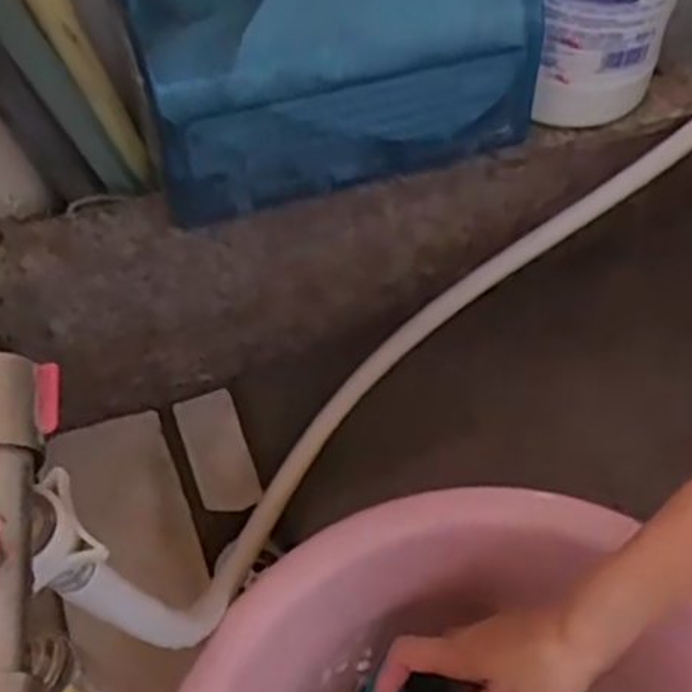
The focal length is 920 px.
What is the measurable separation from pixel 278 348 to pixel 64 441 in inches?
6.49

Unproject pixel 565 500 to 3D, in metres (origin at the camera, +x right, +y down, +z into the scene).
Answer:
(0.126, 0.089, 0.522)

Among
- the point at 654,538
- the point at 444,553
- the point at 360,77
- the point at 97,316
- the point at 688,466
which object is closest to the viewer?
the point at 654,538

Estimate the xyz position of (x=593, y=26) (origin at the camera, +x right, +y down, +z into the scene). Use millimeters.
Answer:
(143, -184, 522)

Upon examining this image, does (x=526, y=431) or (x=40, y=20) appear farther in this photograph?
(x=526, y=431)

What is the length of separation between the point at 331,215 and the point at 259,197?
7.0 cm

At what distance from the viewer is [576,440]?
2.430ft

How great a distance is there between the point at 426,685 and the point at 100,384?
302 millimetres

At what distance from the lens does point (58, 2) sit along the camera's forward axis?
44.9cm

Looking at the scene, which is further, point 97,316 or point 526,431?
point 526,431

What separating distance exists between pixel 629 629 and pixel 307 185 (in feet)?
0.958

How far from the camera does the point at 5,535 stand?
24.6cm

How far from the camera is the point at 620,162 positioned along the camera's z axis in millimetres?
610

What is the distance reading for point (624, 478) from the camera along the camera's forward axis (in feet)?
2.471

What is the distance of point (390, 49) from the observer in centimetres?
48.3

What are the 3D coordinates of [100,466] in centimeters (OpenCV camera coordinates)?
(-17.2, 8.4, 65.3)

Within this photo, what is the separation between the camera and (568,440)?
2.431 ft

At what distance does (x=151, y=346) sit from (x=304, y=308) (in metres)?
0.108

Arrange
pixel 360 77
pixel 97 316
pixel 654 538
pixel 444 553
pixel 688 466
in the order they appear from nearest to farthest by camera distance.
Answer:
pixel 654 538 < pixel 360 77 < pixel 444 553 < pixel 97 316 < pixel 688 466

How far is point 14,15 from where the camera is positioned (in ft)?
1.437

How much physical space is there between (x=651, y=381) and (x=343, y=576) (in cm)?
32.2

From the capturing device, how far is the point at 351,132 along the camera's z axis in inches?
20.01
